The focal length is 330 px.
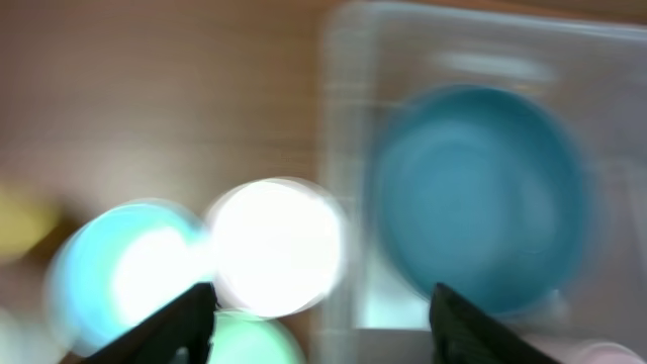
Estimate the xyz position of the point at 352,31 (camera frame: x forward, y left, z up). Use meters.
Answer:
(0.394, -0.033, 0.182)

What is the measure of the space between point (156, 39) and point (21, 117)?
0.16 m

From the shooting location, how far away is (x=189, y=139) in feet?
1.15

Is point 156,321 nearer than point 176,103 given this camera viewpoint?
Yes

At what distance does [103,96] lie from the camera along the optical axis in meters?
0.35

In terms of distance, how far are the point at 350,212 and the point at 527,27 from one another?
33.4 centimetres

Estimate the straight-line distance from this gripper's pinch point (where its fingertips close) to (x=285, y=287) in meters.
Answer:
0.24

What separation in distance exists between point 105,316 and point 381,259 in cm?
26.8

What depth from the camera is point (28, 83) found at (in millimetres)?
352

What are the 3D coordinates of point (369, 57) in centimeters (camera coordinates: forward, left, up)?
(38.8, -5.3, 14.9)

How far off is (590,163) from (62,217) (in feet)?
1.90

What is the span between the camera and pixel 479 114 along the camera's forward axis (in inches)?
12.38

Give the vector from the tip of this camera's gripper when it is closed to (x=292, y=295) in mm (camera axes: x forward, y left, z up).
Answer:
(226, 30, -77)

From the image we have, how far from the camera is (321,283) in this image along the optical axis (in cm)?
32.5

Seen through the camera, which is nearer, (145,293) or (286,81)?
(145,293)

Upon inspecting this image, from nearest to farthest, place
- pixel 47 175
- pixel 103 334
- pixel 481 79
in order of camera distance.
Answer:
1. pixel 103 334
2. pixel 47 175
3. pixel 481 79

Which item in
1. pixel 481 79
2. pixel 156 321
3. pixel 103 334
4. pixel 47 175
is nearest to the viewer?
pixel 156 321

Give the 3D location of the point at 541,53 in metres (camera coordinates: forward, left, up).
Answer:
(0.410, -0.274, 0.164)

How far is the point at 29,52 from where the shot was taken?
14.19 inches

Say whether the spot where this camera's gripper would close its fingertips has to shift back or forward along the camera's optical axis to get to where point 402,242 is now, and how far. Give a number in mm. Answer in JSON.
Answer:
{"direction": "forward", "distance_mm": 214}

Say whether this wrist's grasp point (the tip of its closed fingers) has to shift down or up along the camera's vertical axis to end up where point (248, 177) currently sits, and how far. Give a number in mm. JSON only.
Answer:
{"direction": "up", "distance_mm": 39}

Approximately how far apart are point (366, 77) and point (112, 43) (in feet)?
0.96

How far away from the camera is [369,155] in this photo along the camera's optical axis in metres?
0.36

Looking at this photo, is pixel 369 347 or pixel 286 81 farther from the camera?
pixel 286 81

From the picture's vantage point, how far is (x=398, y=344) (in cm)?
31.9

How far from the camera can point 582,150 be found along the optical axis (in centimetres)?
38.2

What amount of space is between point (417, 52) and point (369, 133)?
12.3cm
